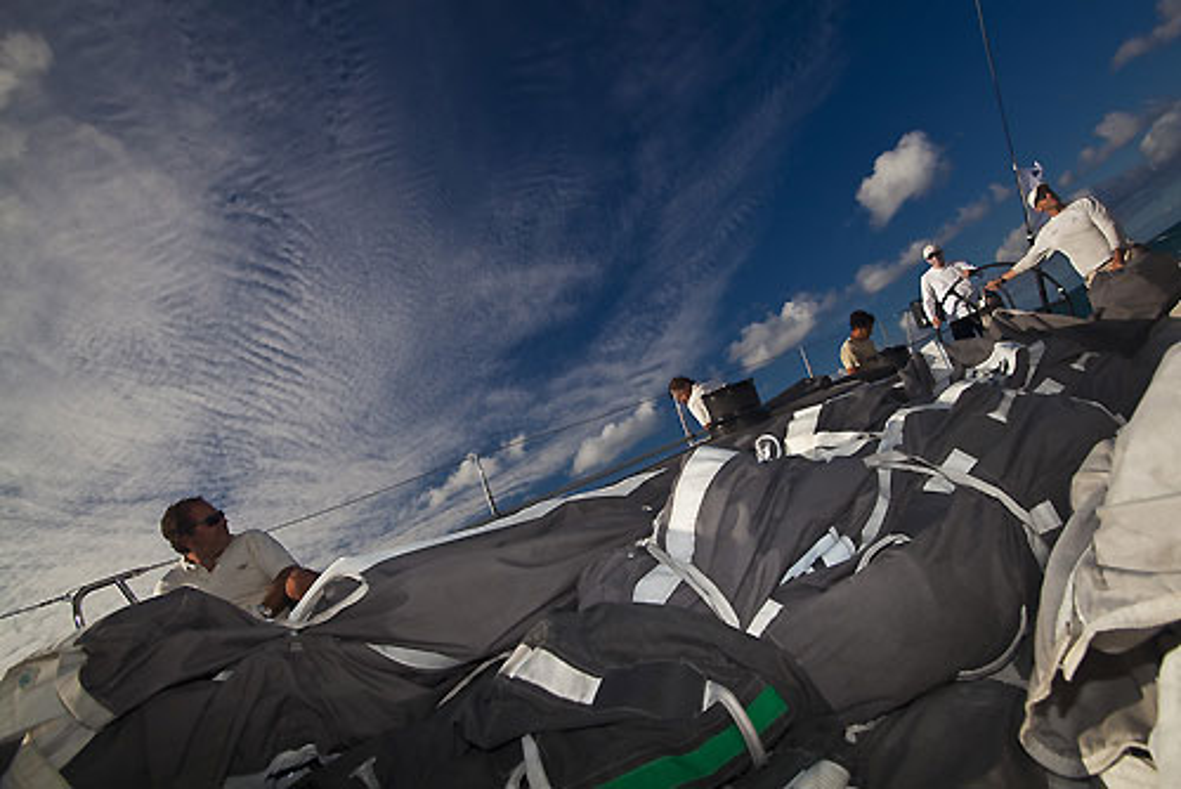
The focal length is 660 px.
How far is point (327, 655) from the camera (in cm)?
158.5
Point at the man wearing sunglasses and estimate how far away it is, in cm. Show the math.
Location: (230, 561)
Endpoints: (161, 525), (301, 596)
Span in the image = √((301 − 161)² + (596 − 525)²) = 157 px
Real span ≈ 63.8 cm
Depth = focal length × real span / span in the image = 660 × 63.8 / 157 = 268.2 cm
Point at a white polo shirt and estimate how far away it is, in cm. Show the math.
Location: (235, 570)
Endpoints: (157, 589), (289, 556)
Span in the image = √((289 − 157)² + (589 − 556)²) = 136 px
Real span ≈ 55.9 cm
Depth = focal length × real span / span in the image = 660 × 55.9 / 136 = 271.3 cm
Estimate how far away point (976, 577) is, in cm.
131.0
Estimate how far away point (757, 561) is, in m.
1.446
